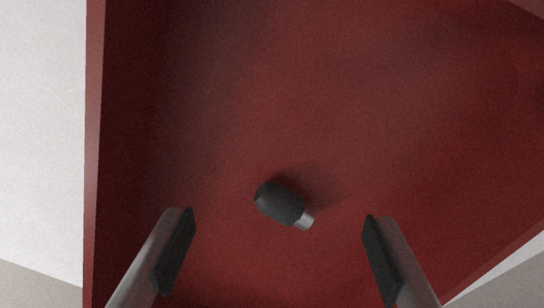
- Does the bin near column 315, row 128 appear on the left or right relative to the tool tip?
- Right
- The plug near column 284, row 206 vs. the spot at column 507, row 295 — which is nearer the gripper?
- The plug near column 284, row 206
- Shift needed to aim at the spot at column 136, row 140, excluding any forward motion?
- Left: 0.080 m; up: 0.014 m
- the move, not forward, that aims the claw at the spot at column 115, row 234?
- Left: 0.104 m; down: 0.048 m
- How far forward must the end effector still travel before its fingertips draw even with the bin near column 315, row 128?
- 0.062 m
